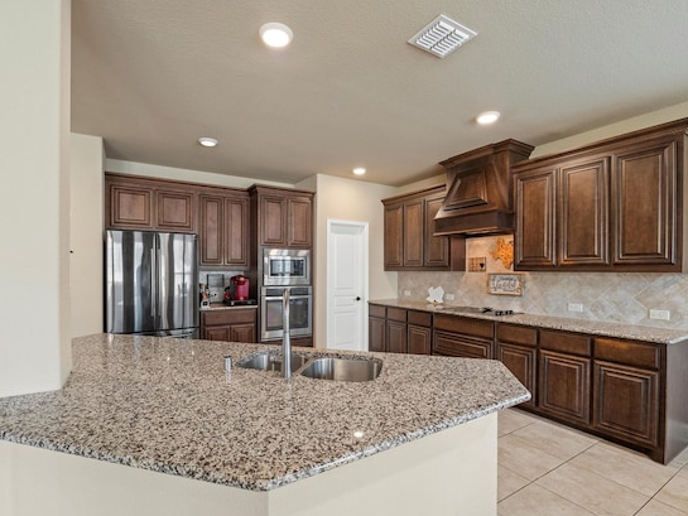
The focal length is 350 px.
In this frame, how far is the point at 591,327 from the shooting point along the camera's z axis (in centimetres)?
295

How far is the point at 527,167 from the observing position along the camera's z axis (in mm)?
3578

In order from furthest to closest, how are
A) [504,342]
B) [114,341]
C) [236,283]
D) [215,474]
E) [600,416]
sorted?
[236,283], [504,342], [600,416], [114,341], [215,474]

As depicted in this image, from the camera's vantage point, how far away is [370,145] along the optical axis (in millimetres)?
3781

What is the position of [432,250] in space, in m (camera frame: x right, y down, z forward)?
(1.14, -0.10, 4.68)

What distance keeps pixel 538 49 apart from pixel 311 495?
2551 millimetres

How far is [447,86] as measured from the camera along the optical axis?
101 inches

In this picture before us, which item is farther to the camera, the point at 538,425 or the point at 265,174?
the point at 265,174

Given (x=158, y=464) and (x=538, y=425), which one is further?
(x=538, y=425)

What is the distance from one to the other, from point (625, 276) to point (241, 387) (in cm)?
340

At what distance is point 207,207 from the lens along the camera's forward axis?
440 cm

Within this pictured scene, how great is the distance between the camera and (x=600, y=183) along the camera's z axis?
3.06 metres

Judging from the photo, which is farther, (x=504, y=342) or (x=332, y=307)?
(x=332, y=307)

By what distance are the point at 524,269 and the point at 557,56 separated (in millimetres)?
1996

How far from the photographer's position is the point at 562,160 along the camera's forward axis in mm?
3311

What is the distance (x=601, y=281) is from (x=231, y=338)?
392 cm

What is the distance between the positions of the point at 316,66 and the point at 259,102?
0.71 metres

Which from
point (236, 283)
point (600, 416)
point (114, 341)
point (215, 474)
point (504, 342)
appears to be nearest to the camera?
point (215, 474)

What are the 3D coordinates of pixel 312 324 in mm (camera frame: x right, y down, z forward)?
(-440, 913, 4772)

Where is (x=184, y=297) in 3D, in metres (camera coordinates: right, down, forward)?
(-1.77, 0.44, 3.83)

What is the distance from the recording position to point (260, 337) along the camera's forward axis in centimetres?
443

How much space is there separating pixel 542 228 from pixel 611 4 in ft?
6.52

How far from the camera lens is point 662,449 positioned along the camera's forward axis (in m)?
2.52
